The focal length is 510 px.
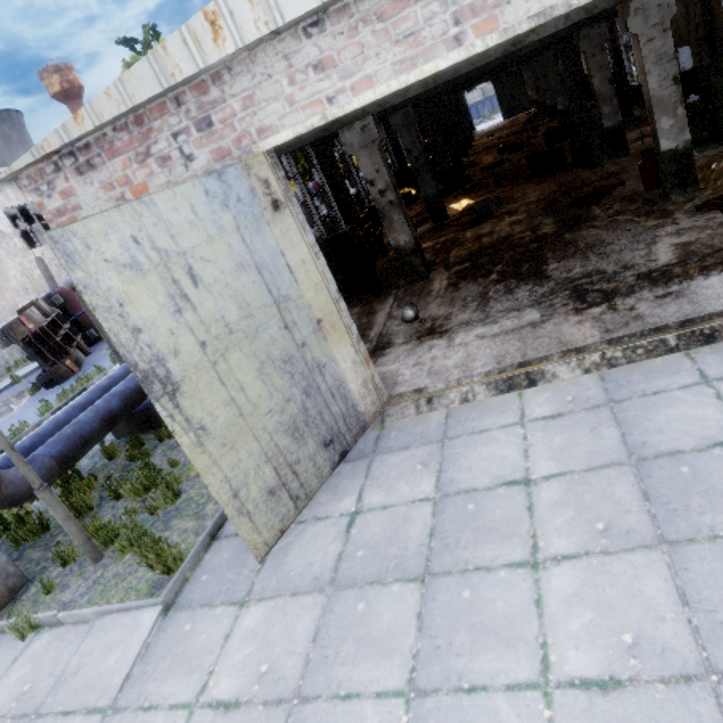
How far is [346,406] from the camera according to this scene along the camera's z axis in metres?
6.92

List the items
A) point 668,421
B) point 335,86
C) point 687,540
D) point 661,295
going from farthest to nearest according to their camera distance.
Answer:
point 661,295 → point 335,86 → point 668,421 → point 687,540

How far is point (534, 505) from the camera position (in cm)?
489

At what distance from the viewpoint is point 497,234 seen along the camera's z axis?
1318 cm

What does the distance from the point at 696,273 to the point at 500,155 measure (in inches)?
860

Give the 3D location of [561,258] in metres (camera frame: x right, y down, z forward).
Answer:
(4.00, -2.08, 9.81)

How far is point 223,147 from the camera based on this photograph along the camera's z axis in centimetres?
627

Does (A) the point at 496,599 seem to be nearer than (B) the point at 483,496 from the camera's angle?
Yes

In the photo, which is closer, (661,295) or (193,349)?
(193,349)

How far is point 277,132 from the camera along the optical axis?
237 inches

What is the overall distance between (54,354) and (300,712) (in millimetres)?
19079

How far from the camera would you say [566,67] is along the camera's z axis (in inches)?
751

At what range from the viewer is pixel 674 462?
15.1 ft

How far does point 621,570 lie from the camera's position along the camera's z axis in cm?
395

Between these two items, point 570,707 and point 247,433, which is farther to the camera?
point 247,433

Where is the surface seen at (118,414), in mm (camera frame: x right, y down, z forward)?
(-4495, 946, 9903)

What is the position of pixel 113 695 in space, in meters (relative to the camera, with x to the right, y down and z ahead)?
(-2.30, 3.10, 5.17)

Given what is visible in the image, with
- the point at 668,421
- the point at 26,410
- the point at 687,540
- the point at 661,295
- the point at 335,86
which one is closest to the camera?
the point at 687,540

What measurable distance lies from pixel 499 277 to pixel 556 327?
3.08 m

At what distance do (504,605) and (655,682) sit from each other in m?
1.15

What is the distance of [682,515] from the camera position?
412 cm

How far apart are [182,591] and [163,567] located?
18.2 inches

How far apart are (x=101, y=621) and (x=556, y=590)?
5.01m
